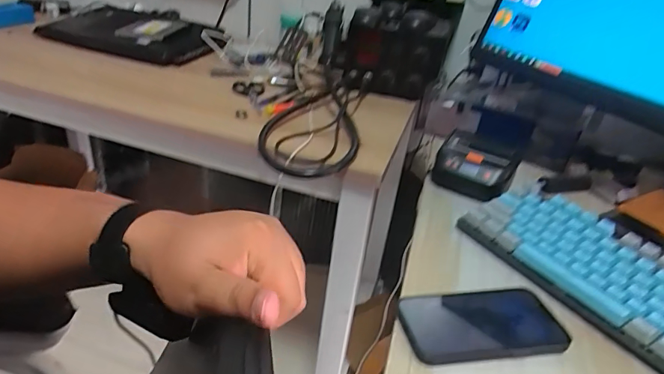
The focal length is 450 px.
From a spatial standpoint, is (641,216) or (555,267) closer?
(555,267)

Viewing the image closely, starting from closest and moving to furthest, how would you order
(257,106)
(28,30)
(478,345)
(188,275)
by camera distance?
(188,275) < (478,345) < (257,106) < (28,30)

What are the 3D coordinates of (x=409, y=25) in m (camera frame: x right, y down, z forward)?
(0.141, -0.296, 0.850)

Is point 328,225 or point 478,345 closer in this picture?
point 478,345

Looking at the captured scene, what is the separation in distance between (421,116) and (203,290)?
0.610 meters

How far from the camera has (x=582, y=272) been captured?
476 mm

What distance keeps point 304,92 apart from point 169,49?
34.0 cm

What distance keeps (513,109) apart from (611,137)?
158mm

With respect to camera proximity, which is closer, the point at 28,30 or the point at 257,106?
the point at 257,106

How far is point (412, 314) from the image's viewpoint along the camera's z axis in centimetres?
42.9

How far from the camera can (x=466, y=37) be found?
917 mm

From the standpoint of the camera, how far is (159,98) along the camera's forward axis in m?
0.806

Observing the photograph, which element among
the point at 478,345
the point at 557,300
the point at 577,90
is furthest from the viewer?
the point at 577,90

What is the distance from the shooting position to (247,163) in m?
0.703

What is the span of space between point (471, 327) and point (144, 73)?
76.1 cm

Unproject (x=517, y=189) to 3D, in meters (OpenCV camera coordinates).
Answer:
(0.231, 0.004, 0.587)

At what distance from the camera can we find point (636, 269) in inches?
18.72

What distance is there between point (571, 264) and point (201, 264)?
393 mm

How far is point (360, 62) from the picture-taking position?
0.951 metres

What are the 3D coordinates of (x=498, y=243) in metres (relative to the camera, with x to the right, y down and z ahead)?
(0.185, 0.063, 0.521)

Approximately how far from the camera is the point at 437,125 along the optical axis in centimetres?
78.2

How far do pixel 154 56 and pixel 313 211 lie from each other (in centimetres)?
51.7

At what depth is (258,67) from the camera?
98.7cm
